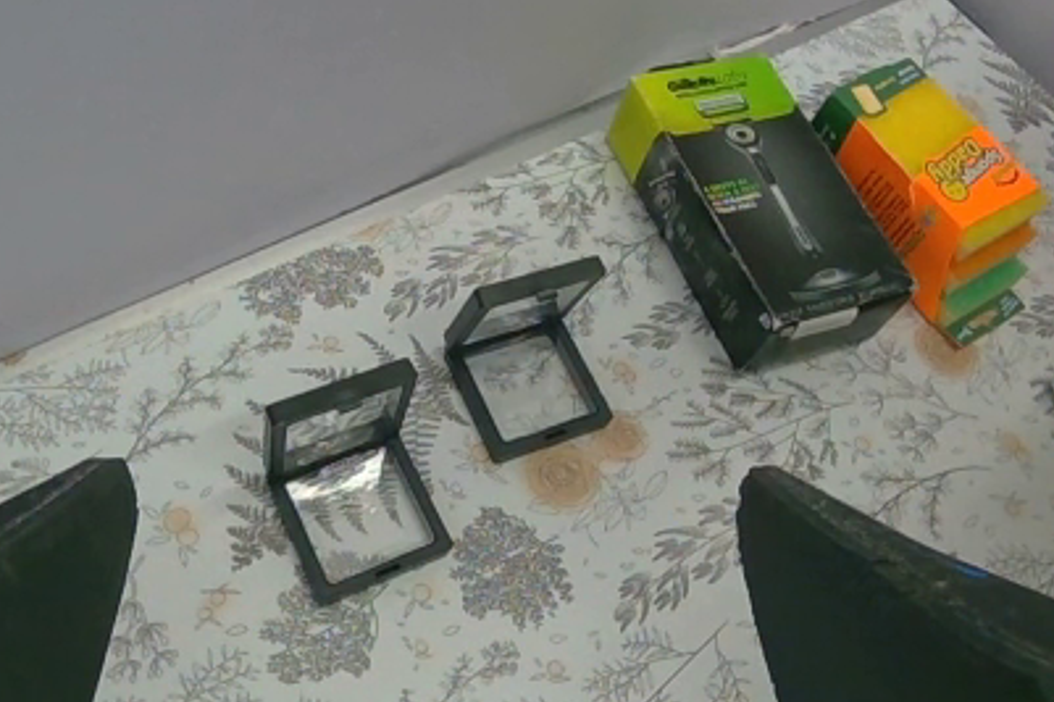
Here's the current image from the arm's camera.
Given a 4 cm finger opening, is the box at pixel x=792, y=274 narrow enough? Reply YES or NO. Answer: NO
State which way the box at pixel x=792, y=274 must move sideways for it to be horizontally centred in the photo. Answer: left
